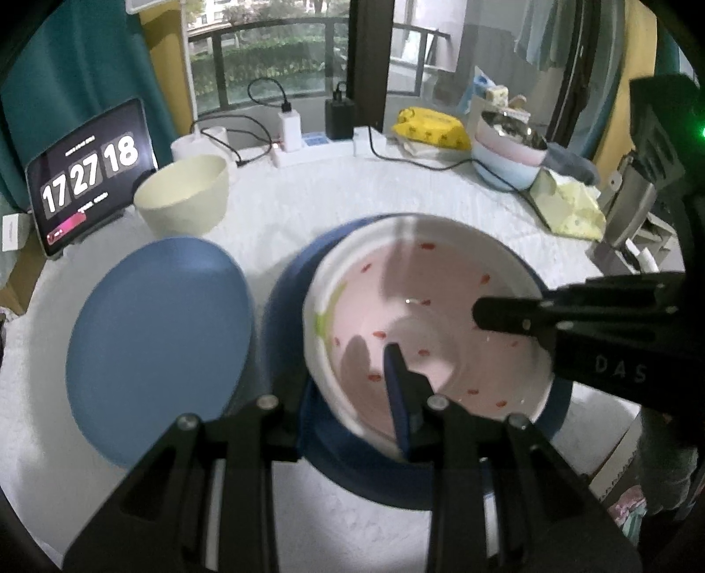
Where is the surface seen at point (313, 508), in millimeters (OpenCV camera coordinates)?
(-23, 141, 125)

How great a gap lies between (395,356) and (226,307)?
157 millimetres

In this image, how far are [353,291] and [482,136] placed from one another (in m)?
0.34

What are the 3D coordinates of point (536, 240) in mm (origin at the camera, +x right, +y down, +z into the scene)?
(245, -58, 291)

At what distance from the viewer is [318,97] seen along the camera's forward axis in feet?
1.64

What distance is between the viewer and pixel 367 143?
0.40 meters

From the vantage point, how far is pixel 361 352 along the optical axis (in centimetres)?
15.0

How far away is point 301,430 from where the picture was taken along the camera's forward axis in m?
0.07

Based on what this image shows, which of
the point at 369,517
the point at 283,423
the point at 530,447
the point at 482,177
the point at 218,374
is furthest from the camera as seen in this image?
the point at 482,177

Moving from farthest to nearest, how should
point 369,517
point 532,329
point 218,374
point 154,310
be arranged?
point 154,310 > point 218,374 > point 369,517 > point 532,329

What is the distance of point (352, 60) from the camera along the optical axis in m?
0.42

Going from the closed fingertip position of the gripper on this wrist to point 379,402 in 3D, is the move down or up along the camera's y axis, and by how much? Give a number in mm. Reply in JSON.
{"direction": "down", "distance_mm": 29}

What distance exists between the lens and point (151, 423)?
13.6 cm

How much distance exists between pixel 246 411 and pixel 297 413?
0.053ft

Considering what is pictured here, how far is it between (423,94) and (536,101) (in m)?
0.53

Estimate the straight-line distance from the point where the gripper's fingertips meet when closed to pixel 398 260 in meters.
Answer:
0.06

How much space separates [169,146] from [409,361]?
473 mm

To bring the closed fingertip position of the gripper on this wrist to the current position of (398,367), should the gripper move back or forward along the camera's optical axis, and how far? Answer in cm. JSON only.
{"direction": "back", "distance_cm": 2.8}

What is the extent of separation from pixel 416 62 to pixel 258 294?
61.4 cm

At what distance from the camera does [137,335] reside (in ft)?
0.60

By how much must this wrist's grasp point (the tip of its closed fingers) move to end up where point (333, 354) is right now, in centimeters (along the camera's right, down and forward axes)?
(-0.8, -0.2, -0.6)

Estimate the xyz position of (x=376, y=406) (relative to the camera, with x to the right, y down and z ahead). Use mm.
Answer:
(14, 65, 133)

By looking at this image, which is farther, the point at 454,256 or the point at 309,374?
the point at 454,256

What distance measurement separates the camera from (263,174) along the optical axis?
1.186 ft

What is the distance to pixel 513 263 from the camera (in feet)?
0.43

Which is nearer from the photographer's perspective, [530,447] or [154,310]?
[530,447]

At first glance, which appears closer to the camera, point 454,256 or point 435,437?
point 435,437
